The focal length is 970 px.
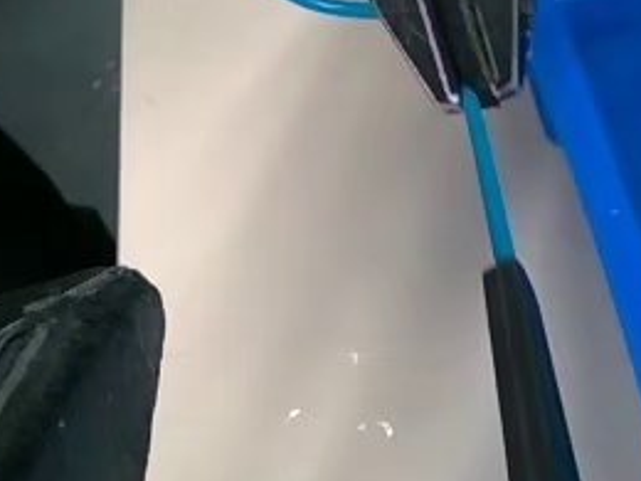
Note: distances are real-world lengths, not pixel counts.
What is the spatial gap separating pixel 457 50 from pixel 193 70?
27.3cm

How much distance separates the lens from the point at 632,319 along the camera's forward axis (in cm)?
18.3

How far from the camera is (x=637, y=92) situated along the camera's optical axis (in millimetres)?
286

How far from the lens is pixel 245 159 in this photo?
0.36 m

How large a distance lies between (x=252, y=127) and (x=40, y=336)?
0.30 metres

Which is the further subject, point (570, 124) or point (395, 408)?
point (395, 408)

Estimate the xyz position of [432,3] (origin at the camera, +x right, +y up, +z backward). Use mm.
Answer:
(16, 34, -138)

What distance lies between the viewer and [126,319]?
0.09 m

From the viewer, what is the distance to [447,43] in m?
0.14

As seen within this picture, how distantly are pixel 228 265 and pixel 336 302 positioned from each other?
46mm

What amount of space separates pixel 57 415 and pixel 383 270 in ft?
0.77

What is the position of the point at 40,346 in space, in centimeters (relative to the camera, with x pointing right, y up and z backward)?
(-2.1, -0.8, -7.5)

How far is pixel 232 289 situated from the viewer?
0.32 metres

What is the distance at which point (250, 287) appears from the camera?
1.056ft

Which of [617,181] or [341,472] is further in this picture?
[341,472]

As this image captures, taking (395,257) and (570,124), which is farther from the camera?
(395,257)

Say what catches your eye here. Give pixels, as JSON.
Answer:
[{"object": "net", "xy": [499, 321]}]

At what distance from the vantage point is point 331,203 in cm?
32.9
